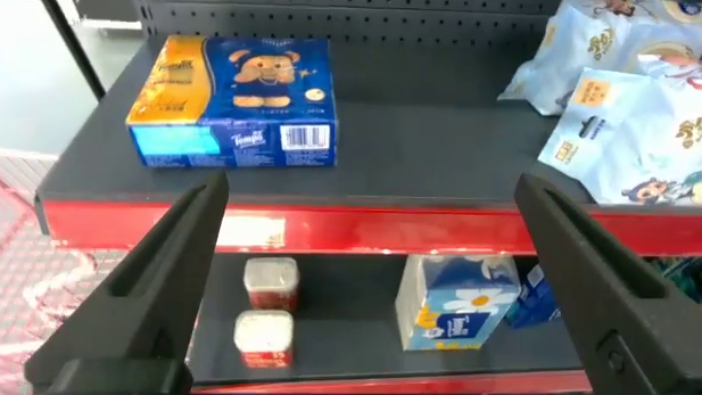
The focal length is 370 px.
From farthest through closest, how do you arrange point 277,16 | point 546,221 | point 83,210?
point 277,16 → point 83,210 → point 546,221

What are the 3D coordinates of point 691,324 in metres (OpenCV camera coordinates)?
(0.065, 0.025, 0.074)

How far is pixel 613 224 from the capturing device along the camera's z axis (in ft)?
1.086

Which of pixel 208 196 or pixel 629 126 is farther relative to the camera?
pixel 629 126

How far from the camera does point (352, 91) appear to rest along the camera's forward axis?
0.430 meters

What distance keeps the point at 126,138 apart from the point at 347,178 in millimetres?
213

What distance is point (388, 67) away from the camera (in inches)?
18.74

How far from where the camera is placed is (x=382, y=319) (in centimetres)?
69.7

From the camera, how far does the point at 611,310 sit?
0.083m

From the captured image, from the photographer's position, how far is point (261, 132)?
30.1cm

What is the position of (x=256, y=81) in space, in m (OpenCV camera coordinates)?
(-0.084, -0.101, 0.328)

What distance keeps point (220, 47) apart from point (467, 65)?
1.008ft

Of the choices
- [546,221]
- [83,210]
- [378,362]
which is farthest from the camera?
[378,362]

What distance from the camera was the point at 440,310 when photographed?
1.805ft

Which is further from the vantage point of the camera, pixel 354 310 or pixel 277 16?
pixel 354 310

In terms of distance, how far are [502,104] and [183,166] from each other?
34.7 centimetres

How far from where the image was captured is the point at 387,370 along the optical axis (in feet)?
2.092

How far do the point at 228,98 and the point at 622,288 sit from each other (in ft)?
0.971

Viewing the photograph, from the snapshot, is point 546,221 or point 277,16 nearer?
point 546,221

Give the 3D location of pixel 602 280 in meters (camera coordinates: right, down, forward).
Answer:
(0.057, 0.019, 0.086)

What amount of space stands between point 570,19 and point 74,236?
1.606 feet

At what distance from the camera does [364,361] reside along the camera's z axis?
645 mm

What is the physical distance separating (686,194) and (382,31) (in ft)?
1.248
